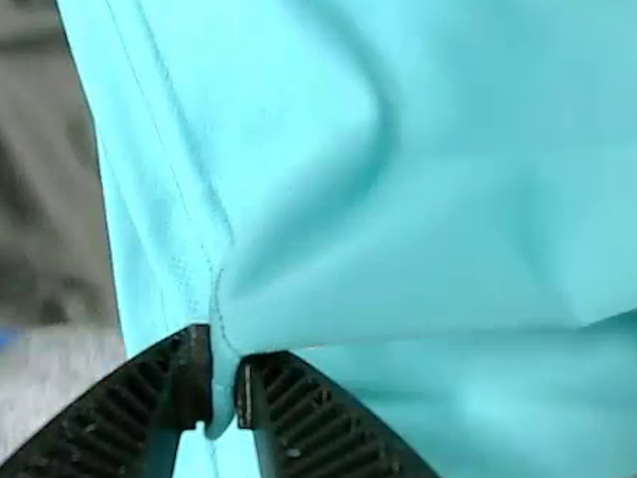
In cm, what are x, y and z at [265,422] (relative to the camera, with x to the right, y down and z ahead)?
(-0.8, 2.9, 10.4)

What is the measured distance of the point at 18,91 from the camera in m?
0.160

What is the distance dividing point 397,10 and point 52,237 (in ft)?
0.325

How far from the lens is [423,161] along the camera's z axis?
0.478 ft

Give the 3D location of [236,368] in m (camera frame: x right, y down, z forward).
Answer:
(-0.016, 0.025, 0.124)

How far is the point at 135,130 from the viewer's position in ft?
0.454

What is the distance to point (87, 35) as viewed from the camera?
137 millimetres

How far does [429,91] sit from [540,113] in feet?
0.084

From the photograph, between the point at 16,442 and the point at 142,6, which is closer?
the point at 142,6

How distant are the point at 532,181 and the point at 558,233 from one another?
0.042 ft

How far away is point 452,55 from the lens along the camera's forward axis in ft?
0.480

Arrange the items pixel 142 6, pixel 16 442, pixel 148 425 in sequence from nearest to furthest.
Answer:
pixel 148 425
pixel 142 6
pixel 16 442

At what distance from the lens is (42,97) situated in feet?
0.530

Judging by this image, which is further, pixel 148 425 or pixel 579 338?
pixel 579 338

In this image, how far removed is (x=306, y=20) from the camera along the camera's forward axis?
14.0 cm

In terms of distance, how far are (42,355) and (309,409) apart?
10.2 centimetres

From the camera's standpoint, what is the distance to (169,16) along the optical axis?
0.139m
